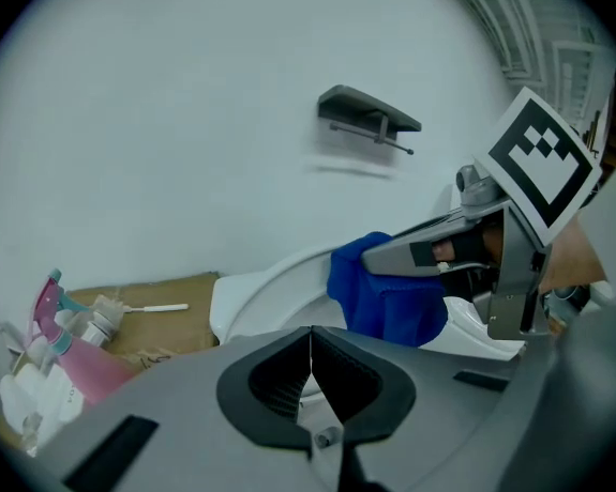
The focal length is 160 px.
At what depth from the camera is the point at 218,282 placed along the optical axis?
280 mm

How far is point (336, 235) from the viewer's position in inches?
19.99

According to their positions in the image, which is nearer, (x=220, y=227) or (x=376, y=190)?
(x=220, y=227)

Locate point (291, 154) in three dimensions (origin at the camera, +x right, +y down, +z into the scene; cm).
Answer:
(-4.0, -22.3, 36.3)

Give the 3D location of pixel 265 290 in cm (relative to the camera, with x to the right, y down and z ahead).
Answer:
(-4.8, 5.0, 17.6)

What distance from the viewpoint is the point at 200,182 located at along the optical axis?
31.6cm

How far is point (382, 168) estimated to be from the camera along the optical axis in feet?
1.538

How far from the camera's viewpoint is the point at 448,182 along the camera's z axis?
2.077 ft

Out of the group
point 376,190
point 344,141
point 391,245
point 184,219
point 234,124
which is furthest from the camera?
point 376,190

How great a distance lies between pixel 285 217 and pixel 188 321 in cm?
33.0

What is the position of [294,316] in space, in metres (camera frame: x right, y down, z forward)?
(-0.018, 0.090, 0.199)

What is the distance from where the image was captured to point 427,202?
2.032ft

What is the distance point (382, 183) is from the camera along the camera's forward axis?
49.3 cm

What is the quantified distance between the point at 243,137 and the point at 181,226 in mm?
254

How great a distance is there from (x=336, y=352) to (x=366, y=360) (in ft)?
0.065

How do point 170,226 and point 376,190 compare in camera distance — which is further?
point 376,190

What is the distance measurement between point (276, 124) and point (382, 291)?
0.398 m

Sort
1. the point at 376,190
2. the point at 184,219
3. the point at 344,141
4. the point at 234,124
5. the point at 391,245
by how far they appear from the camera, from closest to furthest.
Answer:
the point at 391,245 → the point at 234,124 → the point at 184,219 → the point at 344,141 → the point at 376,190

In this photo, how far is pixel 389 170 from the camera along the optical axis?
0.481 metres

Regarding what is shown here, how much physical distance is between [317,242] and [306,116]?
0.345 meters

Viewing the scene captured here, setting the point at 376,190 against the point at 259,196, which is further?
the point at 376,190

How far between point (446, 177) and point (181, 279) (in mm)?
1123

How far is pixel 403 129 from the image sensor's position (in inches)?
15.58
